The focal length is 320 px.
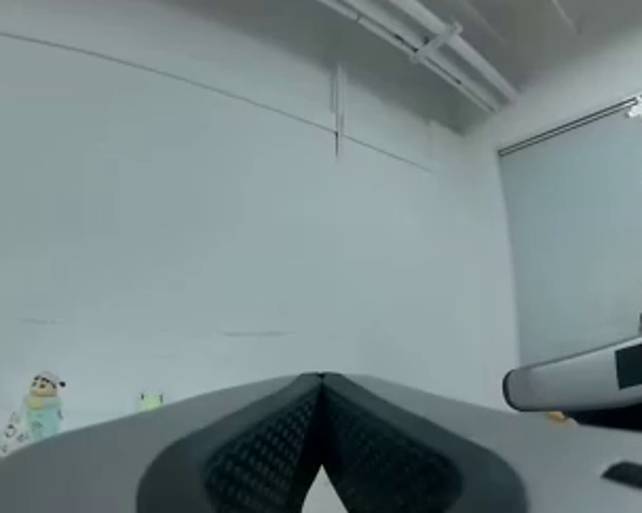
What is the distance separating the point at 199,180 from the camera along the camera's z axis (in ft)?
3.849

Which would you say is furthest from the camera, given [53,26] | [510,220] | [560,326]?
[510,220]

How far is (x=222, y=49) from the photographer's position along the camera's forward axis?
1255 mm

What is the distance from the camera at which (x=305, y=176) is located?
55.80 inches

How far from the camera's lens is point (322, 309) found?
1.395 m

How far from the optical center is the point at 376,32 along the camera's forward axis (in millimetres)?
1349

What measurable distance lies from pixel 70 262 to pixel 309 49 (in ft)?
4.948

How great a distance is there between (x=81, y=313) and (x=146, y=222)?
389 mm

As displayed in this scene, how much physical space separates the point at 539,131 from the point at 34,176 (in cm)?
247.3

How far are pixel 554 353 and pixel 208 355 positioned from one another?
1.775m

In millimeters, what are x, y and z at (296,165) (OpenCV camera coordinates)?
(-111, -411, 1398)

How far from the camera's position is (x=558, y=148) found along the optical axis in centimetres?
153.8

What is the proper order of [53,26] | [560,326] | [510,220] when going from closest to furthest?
[53,26]
[560,326]
[510,220]

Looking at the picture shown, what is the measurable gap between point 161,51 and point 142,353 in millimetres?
1218

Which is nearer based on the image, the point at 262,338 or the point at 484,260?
the point at 262,338

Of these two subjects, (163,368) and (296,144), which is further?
(296,144)

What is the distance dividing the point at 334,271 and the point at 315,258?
11.2 centimetres

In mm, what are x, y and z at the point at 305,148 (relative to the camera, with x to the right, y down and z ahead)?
(-75, -504, 1431)

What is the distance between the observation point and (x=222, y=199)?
3.990 ft

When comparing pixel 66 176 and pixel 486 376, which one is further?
pixel 486 376

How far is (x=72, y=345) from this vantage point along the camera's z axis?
0.901m

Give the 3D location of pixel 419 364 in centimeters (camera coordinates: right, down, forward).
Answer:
(52.5, 58.7, 165.8)

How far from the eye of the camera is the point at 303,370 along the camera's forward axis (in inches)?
52.12
